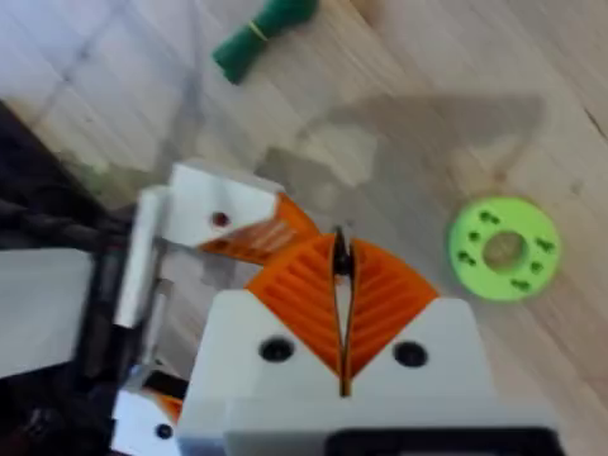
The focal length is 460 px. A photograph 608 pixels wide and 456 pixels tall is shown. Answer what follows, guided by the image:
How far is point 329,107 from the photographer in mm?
395

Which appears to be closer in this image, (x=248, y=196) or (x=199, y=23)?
(x=248, y=196)

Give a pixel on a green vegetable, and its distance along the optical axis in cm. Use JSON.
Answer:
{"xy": [262, 32], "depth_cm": 36.9}

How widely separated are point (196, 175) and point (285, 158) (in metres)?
0.187

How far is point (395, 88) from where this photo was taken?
1.255 ft

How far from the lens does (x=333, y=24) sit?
379mm

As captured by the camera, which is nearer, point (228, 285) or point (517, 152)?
point (517, 152)

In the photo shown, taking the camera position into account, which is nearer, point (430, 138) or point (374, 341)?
point (374, 341)

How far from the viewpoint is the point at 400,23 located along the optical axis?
37.0 centimetres

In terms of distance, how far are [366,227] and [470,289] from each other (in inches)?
4.31

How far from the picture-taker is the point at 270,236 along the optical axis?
24.0cm

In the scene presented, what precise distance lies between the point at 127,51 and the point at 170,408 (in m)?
0.303

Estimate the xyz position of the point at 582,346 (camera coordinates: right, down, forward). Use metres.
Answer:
(0.254, 0.109, 0.411)

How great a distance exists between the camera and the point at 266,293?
14.2 centimetres

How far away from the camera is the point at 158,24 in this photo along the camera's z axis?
0.401 m

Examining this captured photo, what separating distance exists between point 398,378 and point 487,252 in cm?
32.3

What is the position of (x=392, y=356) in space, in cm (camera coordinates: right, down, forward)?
(2.2, 3.2, 11.5)

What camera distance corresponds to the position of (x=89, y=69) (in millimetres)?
419
